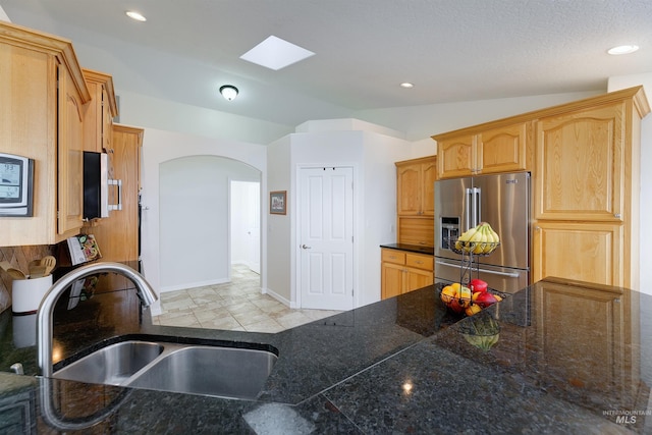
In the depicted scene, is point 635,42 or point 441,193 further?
point 441,193

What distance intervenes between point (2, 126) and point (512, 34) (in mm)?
2991

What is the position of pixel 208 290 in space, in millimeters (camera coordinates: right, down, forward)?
(-2049, 1277, 5043)

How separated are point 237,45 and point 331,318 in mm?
2964

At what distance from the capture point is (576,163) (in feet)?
7.93

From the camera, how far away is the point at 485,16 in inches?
80.4

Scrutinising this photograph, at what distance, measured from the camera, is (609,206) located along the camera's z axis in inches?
89.2

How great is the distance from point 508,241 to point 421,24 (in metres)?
2.04

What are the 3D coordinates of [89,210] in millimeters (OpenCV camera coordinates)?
(-1216, -37, 1487)

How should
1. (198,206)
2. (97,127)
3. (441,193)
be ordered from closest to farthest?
1. (97,127)
2. (441,193)
3. (198,206)

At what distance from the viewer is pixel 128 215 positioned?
331 cm

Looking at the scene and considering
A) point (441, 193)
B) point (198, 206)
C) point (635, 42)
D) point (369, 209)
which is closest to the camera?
point (635, 42)

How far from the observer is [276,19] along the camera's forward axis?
2.39 meters

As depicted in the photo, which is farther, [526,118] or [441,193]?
[441,193]

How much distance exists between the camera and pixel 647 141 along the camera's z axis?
8.46 feet

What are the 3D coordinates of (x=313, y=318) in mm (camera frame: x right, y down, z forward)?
(-165, 1307, 3752)

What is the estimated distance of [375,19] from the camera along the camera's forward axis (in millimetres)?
2207

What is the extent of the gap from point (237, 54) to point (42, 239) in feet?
9.66

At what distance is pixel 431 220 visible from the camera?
13.1 ft

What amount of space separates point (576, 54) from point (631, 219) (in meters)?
1.40

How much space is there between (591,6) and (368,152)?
96.2 inches

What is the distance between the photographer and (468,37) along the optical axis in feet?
7.57

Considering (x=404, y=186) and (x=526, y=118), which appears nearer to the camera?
(x=526, y=118)
